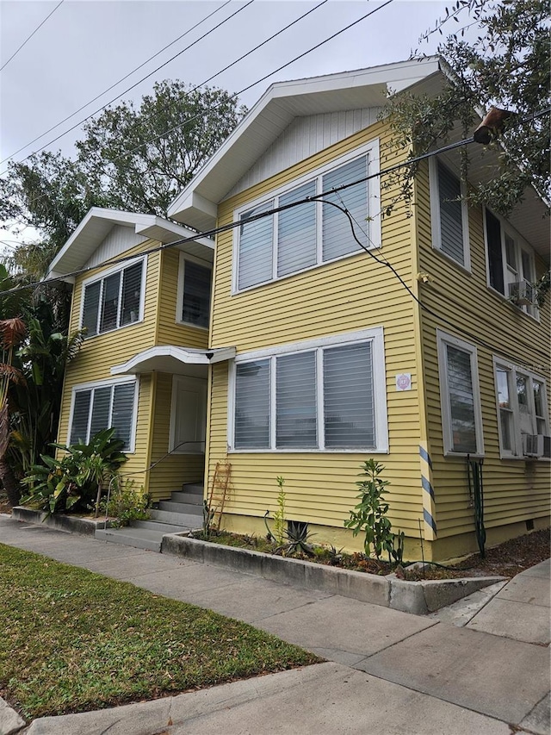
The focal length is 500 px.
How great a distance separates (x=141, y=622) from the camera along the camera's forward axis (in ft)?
15.6

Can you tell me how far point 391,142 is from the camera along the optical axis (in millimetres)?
7215

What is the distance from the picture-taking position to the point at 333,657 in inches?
162

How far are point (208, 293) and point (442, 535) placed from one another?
8.44 metres

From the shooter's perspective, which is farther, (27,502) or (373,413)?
(27,502)

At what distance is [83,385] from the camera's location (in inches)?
513

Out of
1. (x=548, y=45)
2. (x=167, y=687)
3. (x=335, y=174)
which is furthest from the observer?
(x=335, y=174)

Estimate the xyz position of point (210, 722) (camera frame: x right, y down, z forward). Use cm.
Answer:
(-40, 220, 312)

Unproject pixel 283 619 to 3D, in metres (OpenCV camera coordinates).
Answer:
(0.08, 2.51, 5.00)

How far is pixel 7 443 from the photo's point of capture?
12133mm

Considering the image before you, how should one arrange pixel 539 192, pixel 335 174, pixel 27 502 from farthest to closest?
pixel 27 502 > pixel 335 174 > pixel 539 192

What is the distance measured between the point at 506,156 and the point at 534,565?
5396 millimetres

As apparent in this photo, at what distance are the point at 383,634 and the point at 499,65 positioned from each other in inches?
237

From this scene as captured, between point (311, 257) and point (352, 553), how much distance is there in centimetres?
465

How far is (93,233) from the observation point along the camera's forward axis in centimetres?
1334

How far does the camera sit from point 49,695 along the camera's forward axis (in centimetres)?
336

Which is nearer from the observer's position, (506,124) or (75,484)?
(506,124)

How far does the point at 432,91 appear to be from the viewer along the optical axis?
7.13 m

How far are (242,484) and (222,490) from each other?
1.62 ft

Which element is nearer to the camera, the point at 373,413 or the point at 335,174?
the point at 373,413

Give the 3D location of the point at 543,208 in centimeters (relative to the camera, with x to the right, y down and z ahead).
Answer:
(515, -306, 965)

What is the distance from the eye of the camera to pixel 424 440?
6.34 metres

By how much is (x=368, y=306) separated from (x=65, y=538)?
7167 mm
